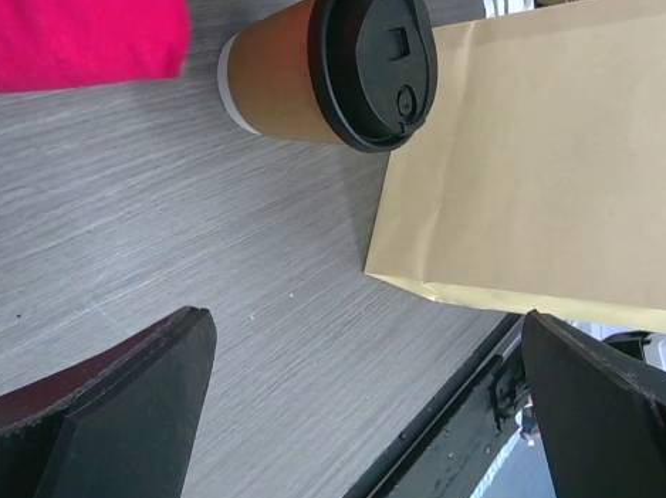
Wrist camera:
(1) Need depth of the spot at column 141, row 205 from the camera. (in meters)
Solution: About 0.289 m.
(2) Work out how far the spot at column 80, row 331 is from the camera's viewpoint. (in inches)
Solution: About 10.7 in.
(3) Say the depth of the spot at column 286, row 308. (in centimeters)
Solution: About 37.0 cm.
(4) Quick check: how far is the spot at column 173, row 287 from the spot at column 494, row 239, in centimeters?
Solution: About 20.2 cm.
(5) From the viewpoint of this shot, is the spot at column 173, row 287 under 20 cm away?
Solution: No.
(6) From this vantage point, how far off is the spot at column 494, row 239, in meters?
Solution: About 0.362 m.
